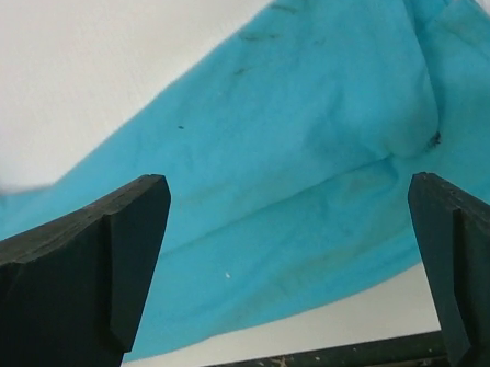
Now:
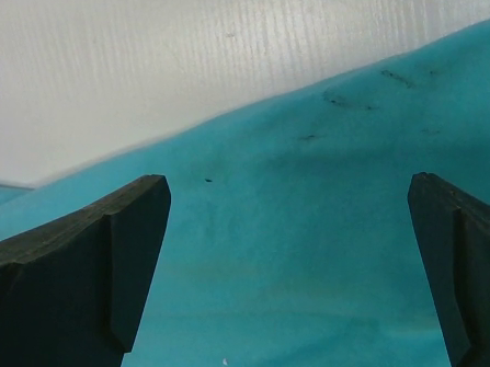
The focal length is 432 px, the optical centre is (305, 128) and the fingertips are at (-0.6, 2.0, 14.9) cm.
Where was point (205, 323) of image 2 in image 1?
[205, 246]
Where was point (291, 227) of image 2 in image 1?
[244, 146]
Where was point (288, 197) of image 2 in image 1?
[238, 123]
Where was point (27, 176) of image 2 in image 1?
[47, 177]
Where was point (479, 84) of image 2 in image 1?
out of view
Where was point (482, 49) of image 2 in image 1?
out of view
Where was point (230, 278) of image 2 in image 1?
[213, 200]
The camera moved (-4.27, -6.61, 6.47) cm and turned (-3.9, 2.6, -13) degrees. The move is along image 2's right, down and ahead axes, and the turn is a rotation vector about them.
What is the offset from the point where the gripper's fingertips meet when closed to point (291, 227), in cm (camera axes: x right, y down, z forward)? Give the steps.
Same point in image 1: (244, 146)
Lens distortion: small
Corrected for the turn = (244, 146) rotated by (3.9, -2.6, 13) degrees = (225, 100)
Parallax in y = 100 - 227 = -127 px
Pixels from centre = 100 - 128 = -28 px
Depth = (focal length * move down - pixels from centre * move ahead) / parallax = (432 * (-6.61) - (-28) * 6.47) / (-127) = (-2855.52 - (-181.16)) / (-127) = -2674.36 / (-127) = 21.1 cm
Right of the camera = (x - centre x) * depth / focal length = (291 - 305) * 21.1 / 432 = -0.7 cm
Down from the camera = (y - centre y) * depth / focal length = (227 - 128) * 21.1 / 432 = 4.8 cm
From the fingertips = (right, down, depth) - fingertips = (-0.7, 4.8, 21.1) - (-0.6, 2.0, 14.9) = (-0.1, 2.8, 6.2) cm
Between the fingers? no
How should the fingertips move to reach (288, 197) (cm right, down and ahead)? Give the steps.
Same point in image 1: (238, 123)
Lens distortion: small
Corrected for the turn = (238, 123) rotated by (3.9, -2.6, 13) degrees = (224, 76)
Parallax in y = 76 - 197 = -121 px
Pixels from centre = 76 - 128 = -52 px
Depth = (focal length * move down - pixels from centre * move ahead) / parallax = (432 * (-6.61) - (-52) * 6.47) / (-121) = (-2855.52 - (-336.44)) / (-121) = -2519.08 / (-121) = 20.8 cm
Right of the camera = (x - centre x) * depth / focal length = (288 - 305) * 20.8 / 432 = -0.8 cm
Down from the camera = (y - centre y) * depth / focal length = (197 - 128) * 20.8 / 432 = 3.3 cm
From the fingertips = (right, down, depth) - fingertips = (-0.8, 3.3, 20.8) - (-0.6, 2.0, 14.9) = (-0.2, 1.3, 5.9) cm
Between the fingers? no
